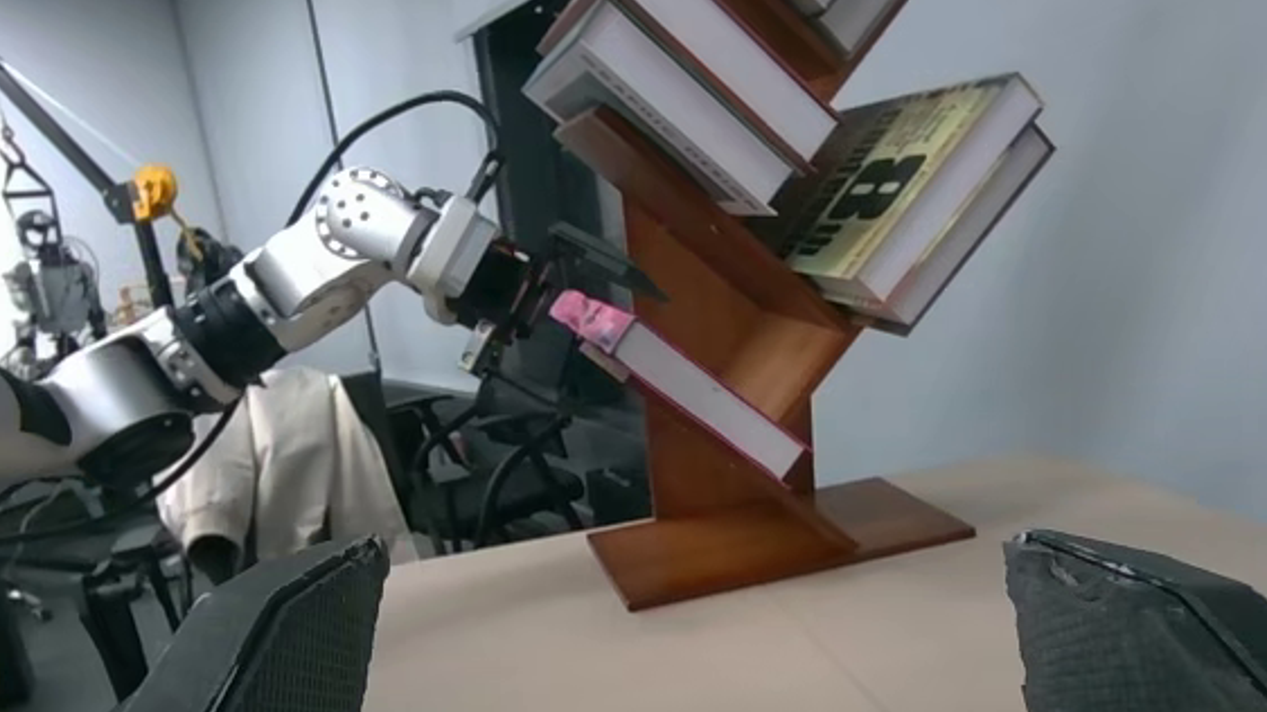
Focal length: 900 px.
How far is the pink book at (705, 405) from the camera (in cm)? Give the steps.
Actual size: about 19.5 cm
Edges: (559, 296), (790, 469)
Apparent size = sqrt((790 - 559)^2 + (469 - 296)^2) = 289 px
Distance from the camera = focal length * actual size / apparent size = 900 * 19.5 / 289 = 60.7 cm
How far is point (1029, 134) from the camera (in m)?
0.588
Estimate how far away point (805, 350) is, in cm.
70.1
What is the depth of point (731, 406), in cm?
59.1
